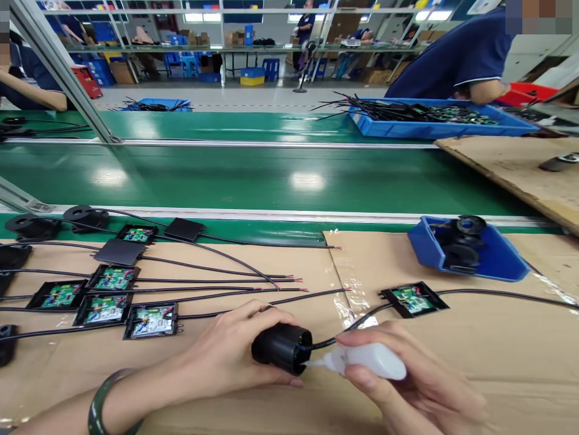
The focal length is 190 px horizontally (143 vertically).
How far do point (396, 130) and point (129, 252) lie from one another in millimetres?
1015

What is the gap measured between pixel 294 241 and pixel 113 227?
403 mm

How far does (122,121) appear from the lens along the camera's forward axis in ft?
9.81

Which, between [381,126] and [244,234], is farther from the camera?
[381,126]

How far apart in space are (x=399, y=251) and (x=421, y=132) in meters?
0.71

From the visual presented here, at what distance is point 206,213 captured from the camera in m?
0.41

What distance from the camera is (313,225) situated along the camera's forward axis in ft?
1.50

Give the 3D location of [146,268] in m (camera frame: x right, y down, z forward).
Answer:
(-0.259, 0.126, 0.293)

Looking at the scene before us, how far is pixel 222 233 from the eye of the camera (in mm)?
377

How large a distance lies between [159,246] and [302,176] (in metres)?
0.46

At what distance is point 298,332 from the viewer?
0.21 meters

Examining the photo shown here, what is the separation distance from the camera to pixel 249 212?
0.45m

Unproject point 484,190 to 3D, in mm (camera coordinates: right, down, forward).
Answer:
(528, -102, 722)

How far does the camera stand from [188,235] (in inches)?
13.66

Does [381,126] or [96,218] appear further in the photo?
[381,126]

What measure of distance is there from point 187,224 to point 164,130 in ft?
13.69

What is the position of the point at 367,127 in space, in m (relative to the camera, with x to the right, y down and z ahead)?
(0.271, -0.449, 0.830)

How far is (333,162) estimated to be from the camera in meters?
0.68

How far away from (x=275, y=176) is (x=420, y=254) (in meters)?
0.40

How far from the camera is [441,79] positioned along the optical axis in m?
1.15
